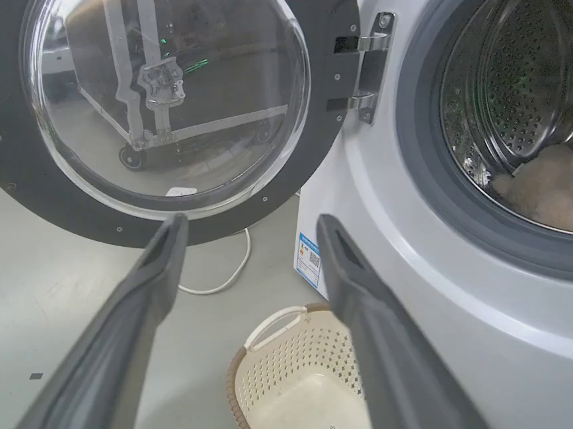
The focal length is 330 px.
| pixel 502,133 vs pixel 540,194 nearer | Pixel 540,194 |
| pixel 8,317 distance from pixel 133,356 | 31.7 inches |
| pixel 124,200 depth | 13.5 inches |
